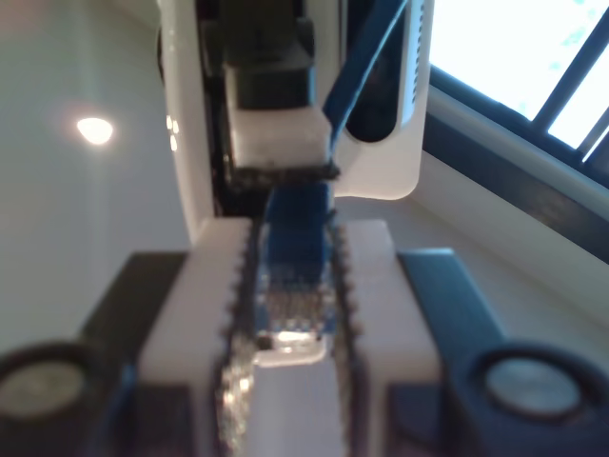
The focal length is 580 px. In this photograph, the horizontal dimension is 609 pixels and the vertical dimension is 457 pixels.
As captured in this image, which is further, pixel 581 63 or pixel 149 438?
pixel 581 63

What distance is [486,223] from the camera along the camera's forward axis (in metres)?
2.695

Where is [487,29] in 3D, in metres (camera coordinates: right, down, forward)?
(0.806, -0.883, 2.540)

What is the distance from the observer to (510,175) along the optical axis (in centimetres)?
259.3

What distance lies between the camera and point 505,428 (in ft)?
0.199

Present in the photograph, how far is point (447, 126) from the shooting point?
2.650 meters

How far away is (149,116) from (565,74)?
191.0 centimetres

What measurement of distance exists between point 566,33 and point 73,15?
2277mm

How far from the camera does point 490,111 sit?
8.757ft

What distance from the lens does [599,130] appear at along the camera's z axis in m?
2.544

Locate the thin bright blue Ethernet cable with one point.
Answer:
[296,238]

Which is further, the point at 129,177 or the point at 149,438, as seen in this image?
the point at 129,177

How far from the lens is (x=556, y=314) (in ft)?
8.771

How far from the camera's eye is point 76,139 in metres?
2.664

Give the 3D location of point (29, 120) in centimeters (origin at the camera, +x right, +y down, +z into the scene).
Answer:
(-120.8, -49.6, 259.4)

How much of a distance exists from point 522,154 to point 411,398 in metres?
2.710

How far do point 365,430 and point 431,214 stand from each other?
280.3 centimetres
